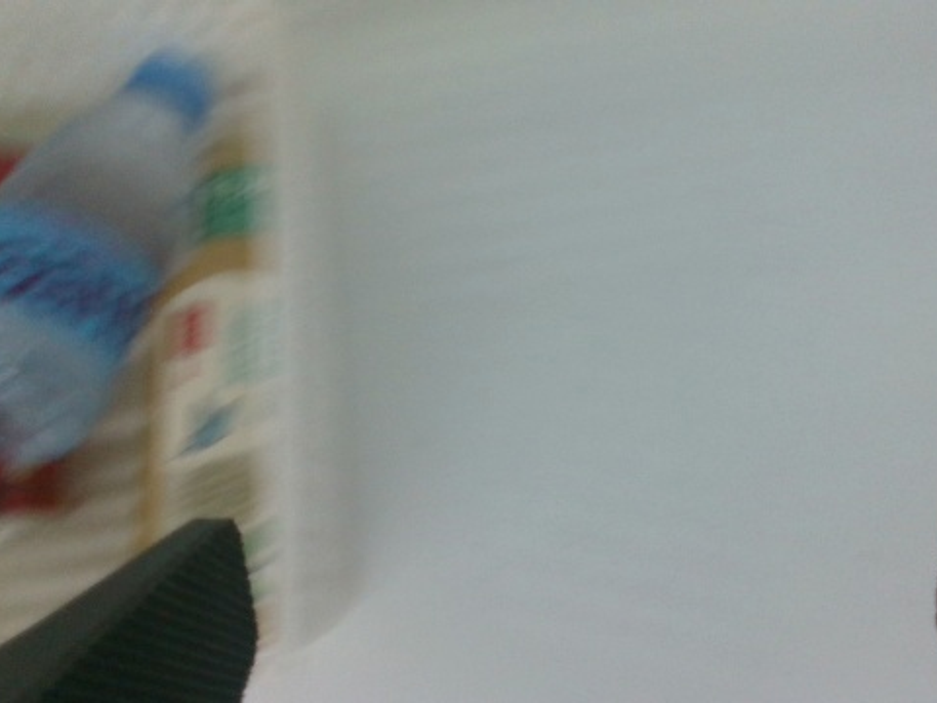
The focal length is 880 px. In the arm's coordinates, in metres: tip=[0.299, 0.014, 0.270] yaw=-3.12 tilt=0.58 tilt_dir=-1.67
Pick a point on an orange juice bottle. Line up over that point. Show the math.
Orange juice bottle: pixel (215, 381)
Where the gripper would land: (528, 557)
Offset right in the picture ≈ -0.122 m
Offset up in the picture ≈ 0.071 m
Picture right, in the arm's axes = (cos(yaw), sin(yaw)) = (cos(-3.12), sin(-3.12)) = (-1.000, -0.022)
Picture up, in the arm's axes = (-sin(yaw), cos(yaw)) = (0.022, -1.000)
Move = offset right × picture right + offset up × picture up = -0.122 × (-1.000, -0.022) + 0.071 × (0.022, -1.000) = (0.124, -0.068) m
New position = tip + move = (0.299, 0.014) + (0.124, -0.068) = (0.423, -0.054) m
Length of the move = √(0.124² + (-0.068)²) = 0.141 m
Lined up before the move (within 0.02 m)? 0.141 ≥ 0.02, so no
